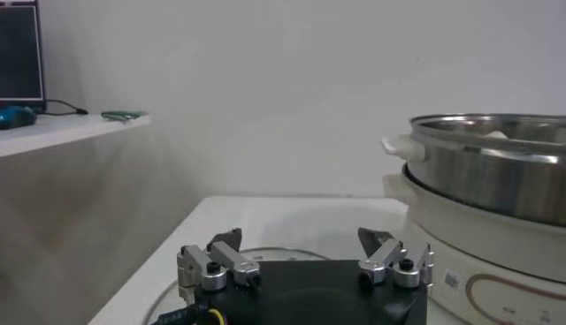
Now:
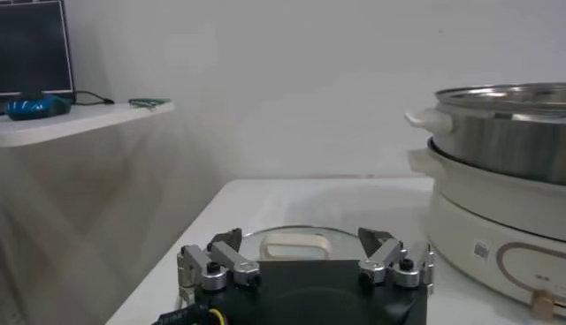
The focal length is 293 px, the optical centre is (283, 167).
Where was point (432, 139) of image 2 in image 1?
[406, 165]
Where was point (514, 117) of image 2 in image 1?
[482, 151]
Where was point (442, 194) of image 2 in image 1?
[415, 221]
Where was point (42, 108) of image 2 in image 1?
[3, 119]
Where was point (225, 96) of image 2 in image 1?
[205, 111]
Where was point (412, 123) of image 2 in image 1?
[387, 150]
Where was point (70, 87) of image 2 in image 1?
[40, 96]
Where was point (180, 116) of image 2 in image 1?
[158, 129]
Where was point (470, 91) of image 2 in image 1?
[443, 118]
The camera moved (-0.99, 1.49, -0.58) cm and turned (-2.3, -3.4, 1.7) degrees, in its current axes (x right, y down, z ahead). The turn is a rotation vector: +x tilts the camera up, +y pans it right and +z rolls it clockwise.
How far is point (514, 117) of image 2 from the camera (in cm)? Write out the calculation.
Match in image 1: (482, 151)
Lens distortion: small
Corrected for the turn = (482, 151) rotated by (2.3, 3.4, -1.7) degrees = (508, 132)
Parallax in y = 132 - 117 = 15 px
Pixels from centre = 132 - 167 = -35 px
Depth = (focal length × move down - pixels from centre × move ahead) / parallax = (293 × 1.49 - (-35) × (-0.58)) / 15 = (436.57 - 20.3) / 15 = 416.27 / 15 = 27.8 cm
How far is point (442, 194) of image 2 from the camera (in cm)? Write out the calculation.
Match in image 1: (415, 221)
Lens distortion: small
Corrected for the turn = (415, 221) rotated by (2.3, 3.4, -1.7) degrees = (437, 206)
Parallax in y = 206 - 194 = 12 px
Pixels from centre = 206 - 167 = 39 px
Depth = (focal length × move down - pixels from centre × move ahead) / parallax = (293 × 1.49 - 39 × (-0.58)) / 12 = (436.57 - (-22.62)) / 12 = 459.19 / 12 = 38.3 cm
